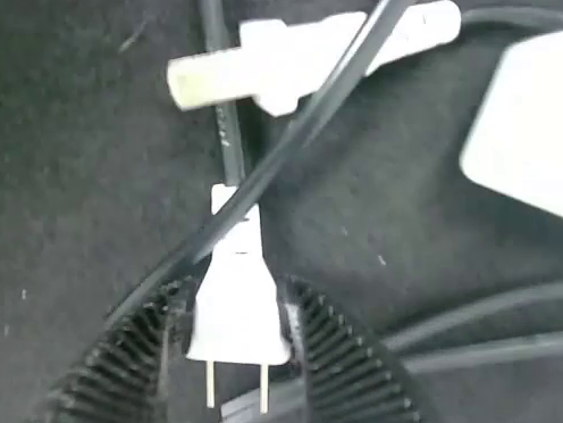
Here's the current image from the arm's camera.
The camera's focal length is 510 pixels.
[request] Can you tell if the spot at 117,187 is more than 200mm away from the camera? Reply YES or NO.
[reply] NO
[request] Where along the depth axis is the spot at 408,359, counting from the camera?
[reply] About 138mm.
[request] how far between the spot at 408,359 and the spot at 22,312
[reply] About 102mm apart.
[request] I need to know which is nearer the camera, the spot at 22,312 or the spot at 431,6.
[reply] Should be the spot at 431,6.
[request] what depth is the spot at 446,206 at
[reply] Close to 119mm.
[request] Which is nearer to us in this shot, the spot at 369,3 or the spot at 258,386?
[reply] The spot at 369,3 is in front.
